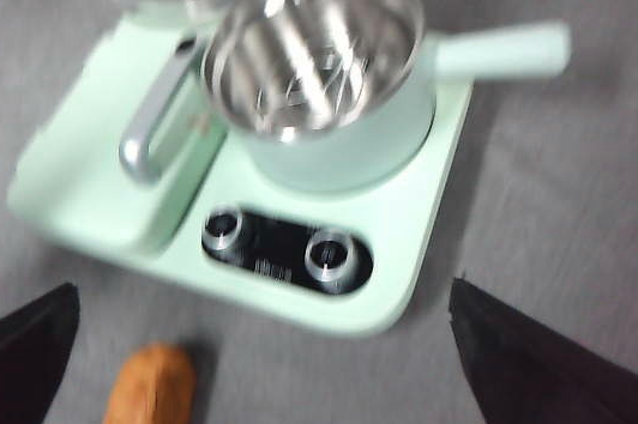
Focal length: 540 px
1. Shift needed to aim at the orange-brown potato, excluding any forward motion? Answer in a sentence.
Move 7.9 cm left and 21.6 cm down to align with the orange-brown potato.
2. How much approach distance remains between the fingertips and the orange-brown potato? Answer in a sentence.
The orange-brown potato is 17.4 cm ahead.
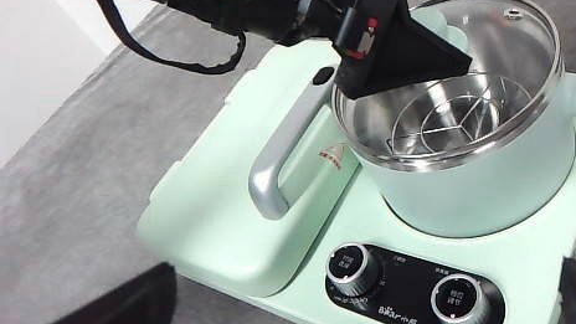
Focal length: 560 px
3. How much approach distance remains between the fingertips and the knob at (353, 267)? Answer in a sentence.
The knob at (353, 267) is 22.6 cm ahead.
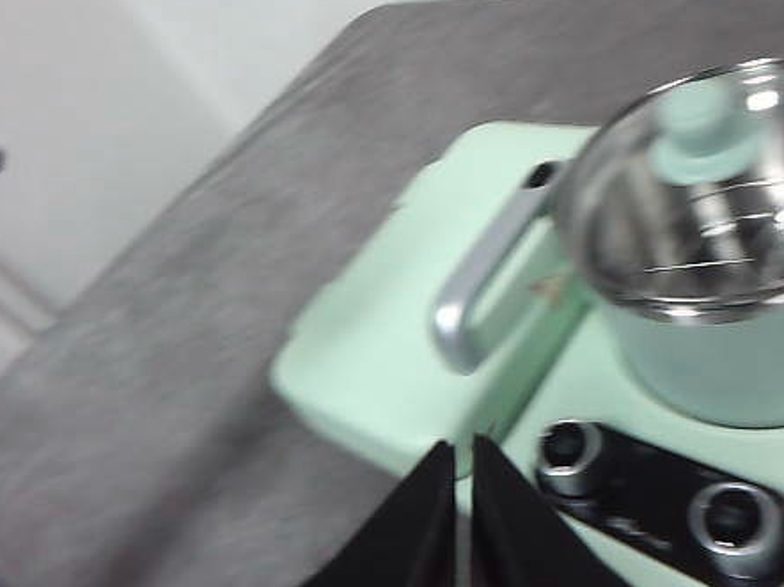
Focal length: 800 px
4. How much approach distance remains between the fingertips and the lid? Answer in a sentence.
The lid is 22.9 cm ahead.
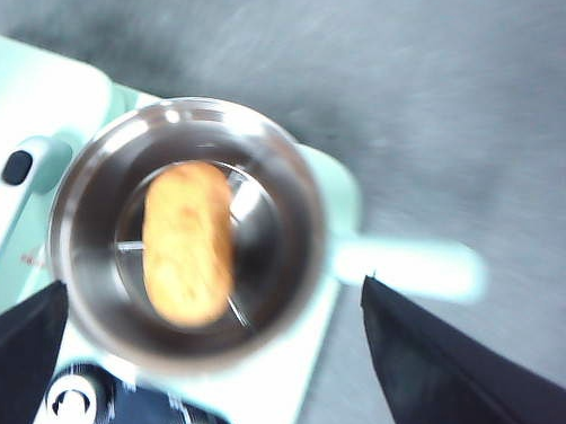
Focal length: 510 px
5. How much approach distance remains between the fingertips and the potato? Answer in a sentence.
The potato is 13.9 cm ahead.
